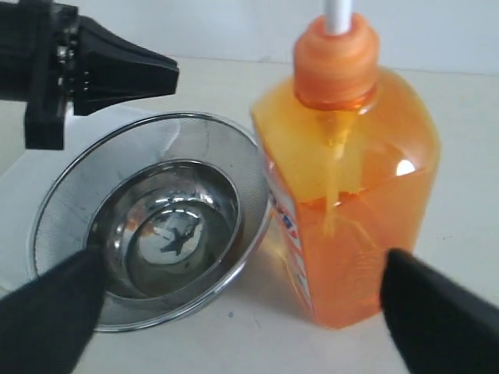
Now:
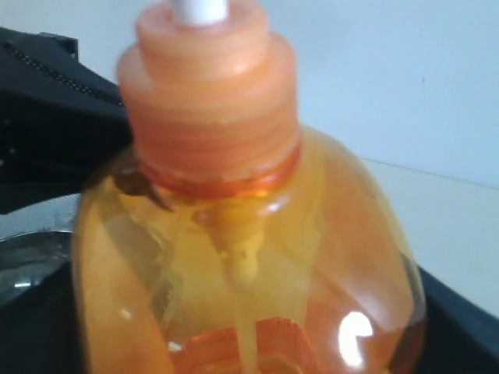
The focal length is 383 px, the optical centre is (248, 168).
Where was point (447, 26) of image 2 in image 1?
out of view
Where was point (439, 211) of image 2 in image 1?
[461, 106]
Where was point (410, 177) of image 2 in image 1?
[435, 82]
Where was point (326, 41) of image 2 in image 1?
out of view
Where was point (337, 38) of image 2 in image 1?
out of view
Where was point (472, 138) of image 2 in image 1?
[485, 40]
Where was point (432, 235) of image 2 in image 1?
[456, 127]
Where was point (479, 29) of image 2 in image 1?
out of view
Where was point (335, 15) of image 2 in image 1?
out of view
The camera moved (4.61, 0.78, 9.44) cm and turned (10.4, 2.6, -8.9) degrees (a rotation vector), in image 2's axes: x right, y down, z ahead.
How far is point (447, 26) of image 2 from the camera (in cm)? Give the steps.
In image 1: out of view, so can't triangulate
Estimated depth ≈ 31.6 cm
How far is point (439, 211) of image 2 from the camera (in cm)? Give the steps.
In image 1: (461, 106)
Lens distortion: small
With the camera's turn undone = (461, 106) rotated by (-10.4, -2.6, 8.9) degrees = (439, 208)
Parallax in y = 208 - 211 = -3 px, too small to triangulate
Estimated depth ≈ 36.8 cm
